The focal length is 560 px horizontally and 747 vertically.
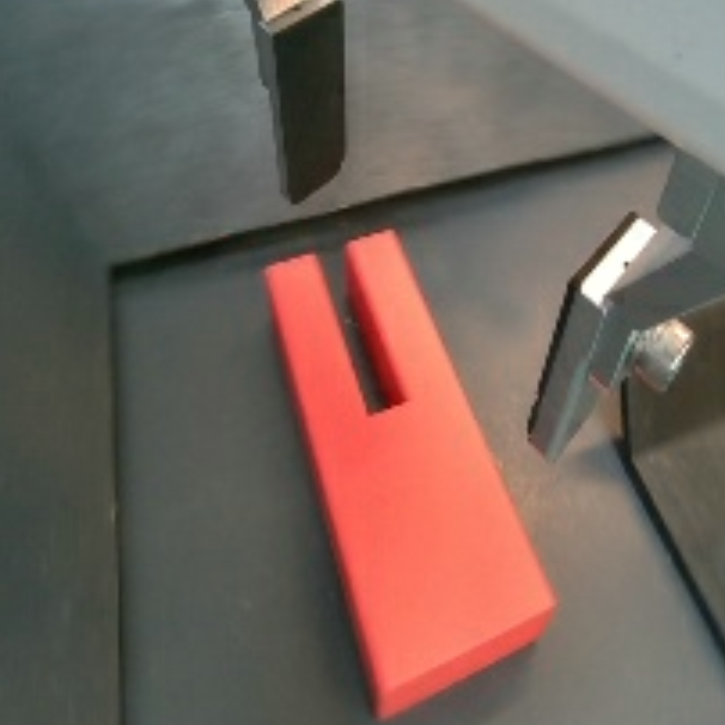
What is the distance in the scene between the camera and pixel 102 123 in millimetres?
275

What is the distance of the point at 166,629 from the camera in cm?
20.1

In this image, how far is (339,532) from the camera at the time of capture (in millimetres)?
195

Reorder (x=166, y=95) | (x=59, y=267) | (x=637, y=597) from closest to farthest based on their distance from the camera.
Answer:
(x=637, y=597), (x=59, y=267), (x=166, y=95)

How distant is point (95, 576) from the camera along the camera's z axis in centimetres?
19.5

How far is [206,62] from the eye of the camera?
0.932ft

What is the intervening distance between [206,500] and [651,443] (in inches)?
7.31

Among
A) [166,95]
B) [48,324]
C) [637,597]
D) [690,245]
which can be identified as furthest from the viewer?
[166,95]

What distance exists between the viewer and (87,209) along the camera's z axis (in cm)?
27.6

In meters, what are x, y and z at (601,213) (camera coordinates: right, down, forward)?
(0.137, -0.064, 0.319)

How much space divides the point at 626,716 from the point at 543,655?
3.1 cm

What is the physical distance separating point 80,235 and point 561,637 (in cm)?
25.1

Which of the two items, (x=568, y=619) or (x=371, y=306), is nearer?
(x=568, y=619)

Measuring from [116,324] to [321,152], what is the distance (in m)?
0.158

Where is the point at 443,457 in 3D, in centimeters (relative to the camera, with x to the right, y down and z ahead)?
(3.0, 2.7, 21.0)

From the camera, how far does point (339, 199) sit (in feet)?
0.986

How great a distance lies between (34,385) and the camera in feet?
0.699

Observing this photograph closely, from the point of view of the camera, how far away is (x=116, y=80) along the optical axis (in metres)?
0.276

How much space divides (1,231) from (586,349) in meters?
0.234

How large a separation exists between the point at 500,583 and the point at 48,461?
0.162 metres

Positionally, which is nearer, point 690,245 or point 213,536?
point 690,245

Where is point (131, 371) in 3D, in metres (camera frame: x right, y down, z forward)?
(-0.105, 0.003, 0.259)

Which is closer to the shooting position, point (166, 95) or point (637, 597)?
point (637, 597)
